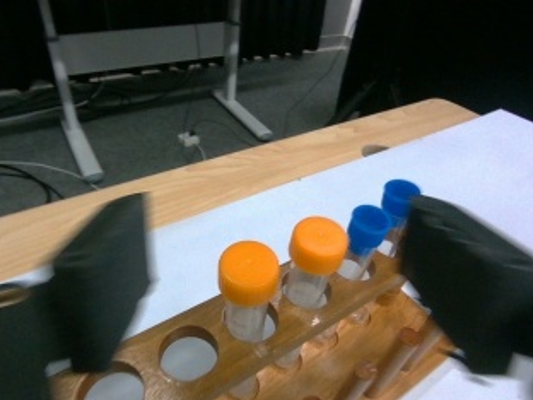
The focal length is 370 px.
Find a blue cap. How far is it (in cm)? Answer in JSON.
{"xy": [369, 224], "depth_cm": 15.3}
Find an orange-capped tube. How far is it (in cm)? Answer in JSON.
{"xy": [320, 241], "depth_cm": 13.7}
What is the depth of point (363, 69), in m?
1.439
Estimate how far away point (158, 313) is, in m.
0.250
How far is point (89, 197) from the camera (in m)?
0.365
